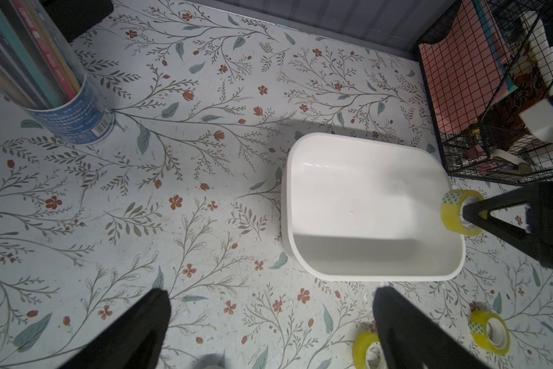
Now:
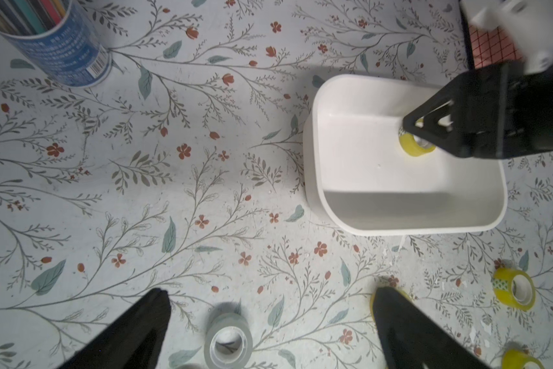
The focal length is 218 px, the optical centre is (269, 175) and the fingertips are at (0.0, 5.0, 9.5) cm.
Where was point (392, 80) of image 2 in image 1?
[358, 138]
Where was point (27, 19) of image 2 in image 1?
[46, 97]
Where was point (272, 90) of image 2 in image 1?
[258, 145]
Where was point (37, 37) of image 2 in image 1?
[52, 110]
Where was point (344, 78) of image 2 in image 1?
[315, 136]
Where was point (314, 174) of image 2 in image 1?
[286, 222]
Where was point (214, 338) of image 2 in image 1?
out of view
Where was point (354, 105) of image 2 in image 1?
[330, 157]
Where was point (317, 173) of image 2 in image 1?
[288, 221]
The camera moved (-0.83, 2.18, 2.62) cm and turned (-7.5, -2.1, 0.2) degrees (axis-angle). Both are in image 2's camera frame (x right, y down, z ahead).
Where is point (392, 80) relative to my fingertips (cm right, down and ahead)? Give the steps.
In image 1: (358, 138)
Lens distortion: small, but non-square pixels can throw off triangulation
Estimated depth ≈ 25.6 cm
Right of the camera ≈ 14.6 cm
Down from the camera ≈ -10.4 cm
Offset = (right, down, depth) − fingertips = (14.6, -10.4, 25.6) − (0.0, 5.0, 9.5) = (14.6, -15.4, 16.1) cm
Between the fingers? no
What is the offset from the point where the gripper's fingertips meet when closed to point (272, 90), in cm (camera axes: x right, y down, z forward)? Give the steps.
In image 1: (258, 145)
Lens distortion: small, but non-square pixels can throw off triangulation
Estimated depth ≈ 29.4 cm
Right of the camera ≈ 0.4 cm
Down from the camera ≈ -10.7 cm
Offset = (right, down, depth) − fingertips = (0.4, -10.7, 29.4) − (0.0, 5.0, 9.5) = (0.4, -15.7, 19.9) cm
Between the fingers? no
